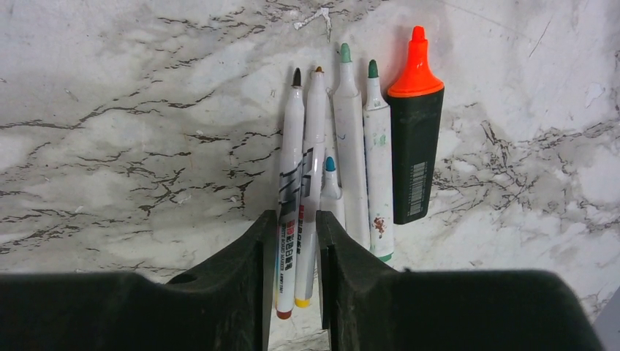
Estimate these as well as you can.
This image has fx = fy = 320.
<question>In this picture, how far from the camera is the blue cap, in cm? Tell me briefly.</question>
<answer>The blue cap sits 14.8 cm from the camera.</answer>
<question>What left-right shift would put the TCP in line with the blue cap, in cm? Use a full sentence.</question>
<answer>In the left-right direction, the blue cap is displaced from the claw by 1.5 cm to the right.</answer>
